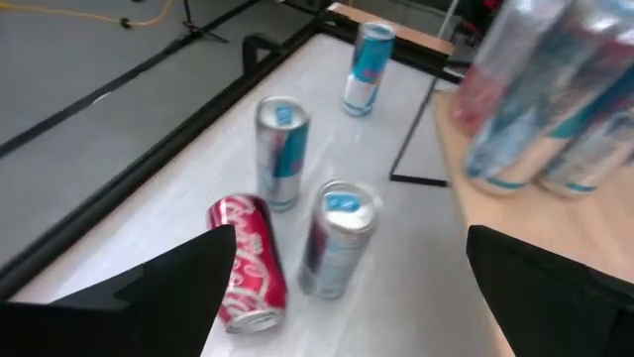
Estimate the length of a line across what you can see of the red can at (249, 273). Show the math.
Real span ≈ 12.6 cm
Opposite edges: (242, 195), (255, 331)
Span in the image = √((255 − 242)² + (331 − 195)²) = 137 px
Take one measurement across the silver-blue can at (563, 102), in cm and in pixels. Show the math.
Real span ≈ 4.7 cm
Opposite edges: (523, 72), (585, 119)
Span in the image = √((585 − 523)² + (119 − 72)²) = 78 px
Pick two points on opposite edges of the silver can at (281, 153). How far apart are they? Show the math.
Real span ≈ 4.8 cm
Opposite edges: (257, 153), (304, 153)
Span in the image = 304 − 257 = 47 px
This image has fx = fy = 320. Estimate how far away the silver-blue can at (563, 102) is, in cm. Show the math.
Depth = focal length × real span ÷ span in the image = 320 × 4.7 ÷ 78 = 19.3 cm
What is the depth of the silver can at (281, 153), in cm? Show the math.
Depth = focal length × real span ÷ span in the image = 320 × 4.8 ÷ 47 = 32.7 cm
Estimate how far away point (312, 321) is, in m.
0.32
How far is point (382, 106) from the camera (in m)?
0.56
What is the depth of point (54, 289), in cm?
30.2
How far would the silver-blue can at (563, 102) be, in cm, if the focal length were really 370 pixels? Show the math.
Depth = focal length × real span ÷ span in the image = 370 × 4.7 ÷ 78 = 22.3 cm
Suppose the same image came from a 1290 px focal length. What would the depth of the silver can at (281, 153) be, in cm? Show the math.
Depth = focal length × real span ÷ span in the image = 1290 × 4.8 ÷ 47 = 131.7 cm
